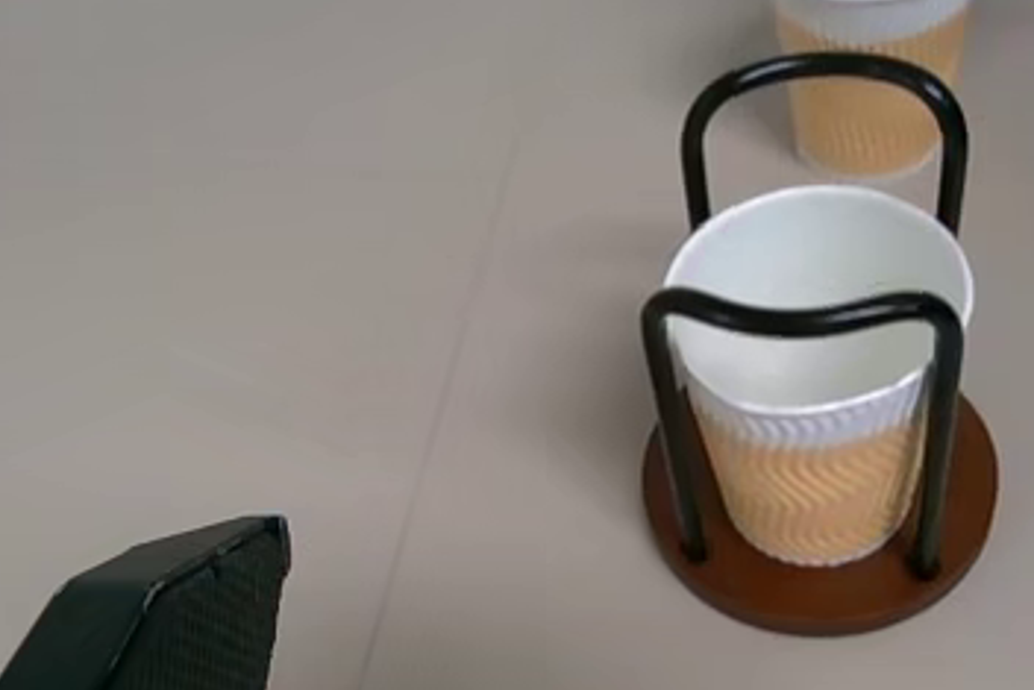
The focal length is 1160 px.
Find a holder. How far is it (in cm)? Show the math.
Location: (888, 585)
Endpoints: (644, 460), (994, 460)
Size in the image = 994 − 644 = 350 px
Physical size ≈ 10.3 cm
Distance = focal length × physical size / size in the image = 1160 × 10.3 / 350 = 34.1 cm
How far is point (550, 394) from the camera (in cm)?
38.3
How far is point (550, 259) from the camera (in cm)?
41.6
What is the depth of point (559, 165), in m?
0.44
